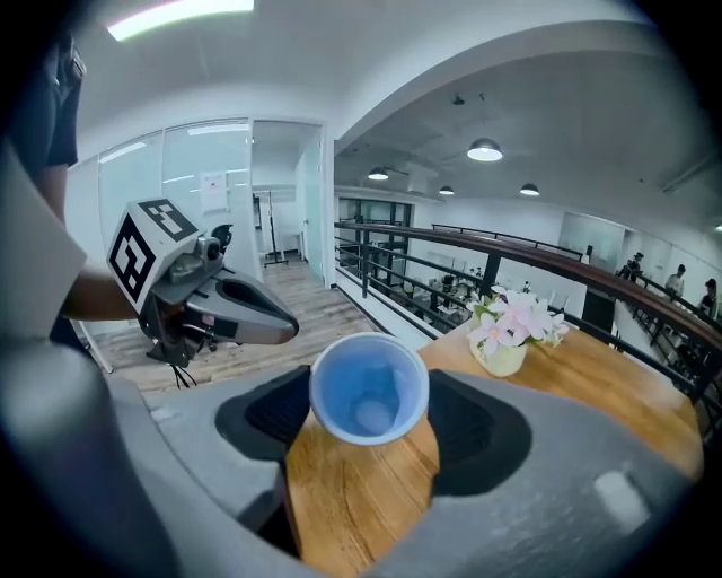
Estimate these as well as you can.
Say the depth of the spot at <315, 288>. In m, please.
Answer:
2.634 metres.
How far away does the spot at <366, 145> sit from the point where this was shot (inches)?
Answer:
153.0 inches.
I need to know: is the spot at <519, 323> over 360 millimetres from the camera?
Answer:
No.
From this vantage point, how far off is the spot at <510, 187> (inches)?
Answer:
142.5 inches.
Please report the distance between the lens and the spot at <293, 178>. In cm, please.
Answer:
378.0 centimetres.
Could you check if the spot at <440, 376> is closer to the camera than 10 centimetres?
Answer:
Yes.
